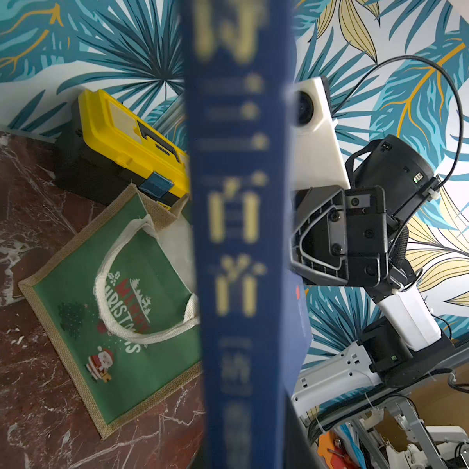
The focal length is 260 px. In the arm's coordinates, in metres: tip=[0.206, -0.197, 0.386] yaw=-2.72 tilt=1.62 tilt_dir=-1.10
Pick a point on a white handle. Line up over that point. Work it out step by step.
White handle: at (157, 336)
Where the gripper would land: left of the image
Gap right in the image ≈ 0.048 m
Gap up in the image ≈ 0.199 m
Image right, in the arm's axes = (cos(yaw), sin(yaw)) = (cos(-2.72), sin(-2.72)) = (-0.912, -0.409)
Image up, in the arm's axes = (-sin(yaw), cos(yaw)) = (0.409, -0.912)
Move = gap right × image right + gap up × image up = 0.048 × (-0.912, -0.409) + 0.199 × (0.409, -0.912) = (0.038, -0.201) m
Target = tip + move = (0.206, -0.197) + (0.038, -0.201) = (0.244, -0.398) m
Distance to move = √(0.038² + (-0.201)²) = 0.205 m
Already lined up (within 0.02 m)? 0.205 ≥ 0.02, so no
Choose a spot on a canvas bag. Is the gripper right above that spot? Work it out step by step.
Canvas bag: at (126, 259)
Where the gripper would land: left of the image
Gap right in the image ≈ -0.043 m (measured in the arm's xy plane; from this camera angle, the point appears right of the landing spot)
Gap up in the image ≈ 0.261 m
Image right, in the arm's axes = (cos(yaw), sin(yaw)) = (cos(-2.72), sin(-2.72)) = (-0.912, -0.409)
Image up, in the arm's axes = (-sin(yaw), cos(yaw)) = (0.409, -0.912)
Move = gap right × image right + gap up × image up = -0.043 × (-0.912, -0.409) + 0.261 × (0.409, -0.912) = (0.146, -0.220) m
Target = tip + move = (0.206, -0.197) + (0.146, -0.220) = (0.352, -0.417) m
Distance to move = √(0.146² + (-0.220)²) = 0.264 m
Lined up (within 0.02 m)? 0.264 ≥ 0.02, so no
